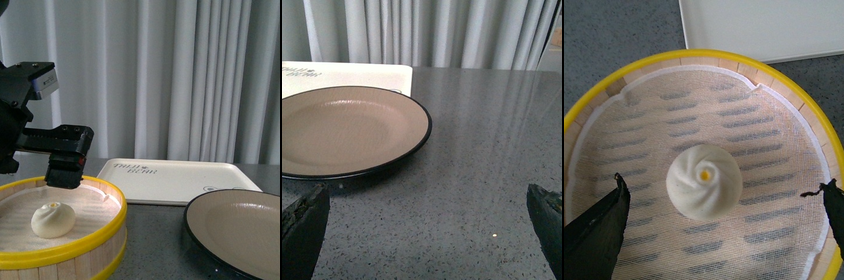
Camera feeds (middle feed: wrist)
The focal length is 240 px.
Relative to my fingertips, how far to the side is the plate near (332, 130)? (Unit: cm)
About 10.7 centimetres left, I think.
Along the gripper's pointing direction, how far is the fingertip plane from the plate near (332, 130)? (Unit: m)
About 0.222 metres along the axis.
